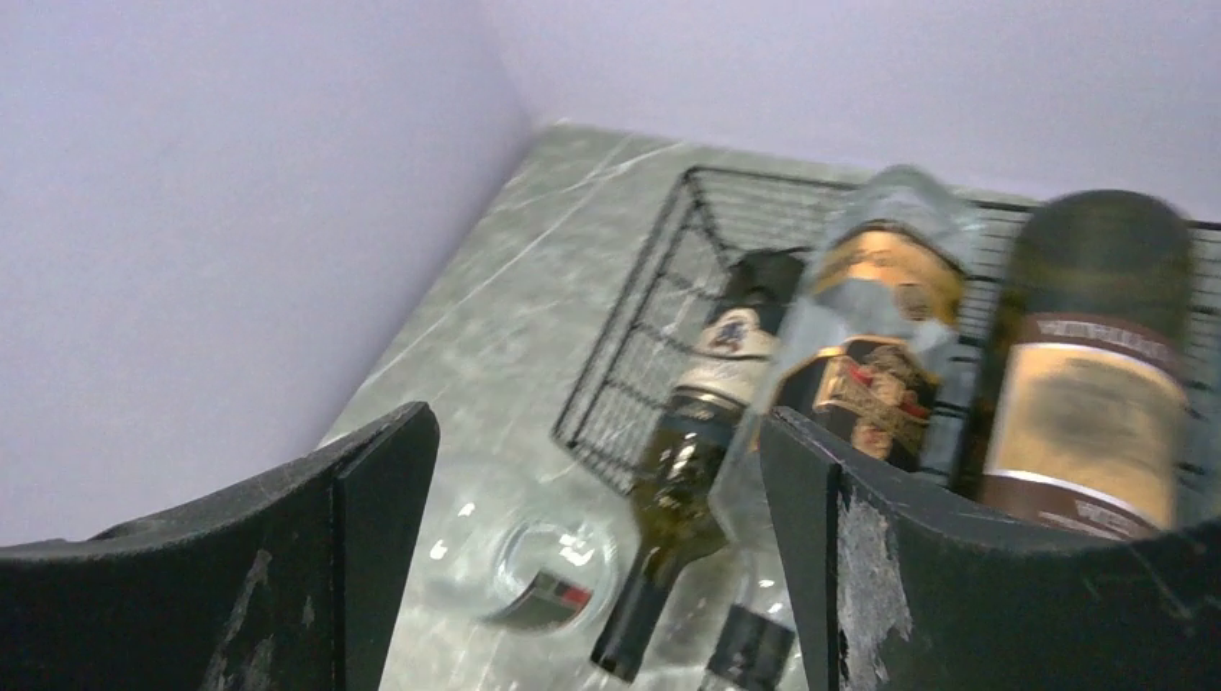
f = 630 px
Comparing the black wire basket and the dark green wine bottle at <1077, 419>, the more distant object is the black wire basket.
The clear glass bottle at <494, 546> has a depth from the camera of 33.6cm.
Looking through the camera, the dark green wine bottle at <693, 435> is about 39.1cm away.
